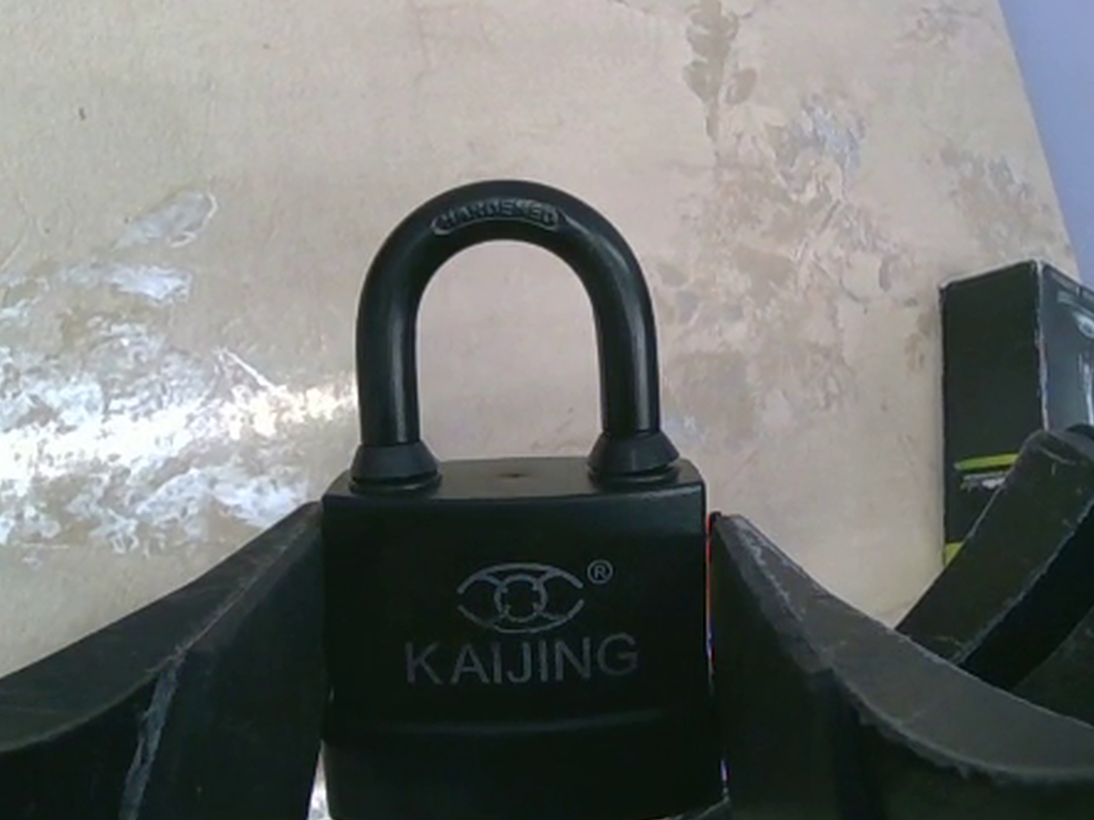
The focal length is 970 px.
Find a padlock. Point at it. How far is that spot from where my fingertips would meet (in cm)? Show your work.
Where the fingertips would meet: at (525, 542), depth ≈ 14.8 cm
Padlock: at (517, 598), depth ≈ 12.5 cm
Forward = object depth − fingertip depth = 12.5 − 14.8 = -2.3 cm
Right of the fingertips ≈ 0.0 cm
Down from the fingertips ≈ 0.4 cm
Total distance = √(forward² + right² + down²) = √((-2.3)² + 0.0² + 0.4²) = 2.3 cm
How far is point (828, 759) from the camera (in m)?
0.088
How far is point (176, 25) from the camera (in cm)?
28.9
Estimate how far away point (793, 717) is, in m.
0.099
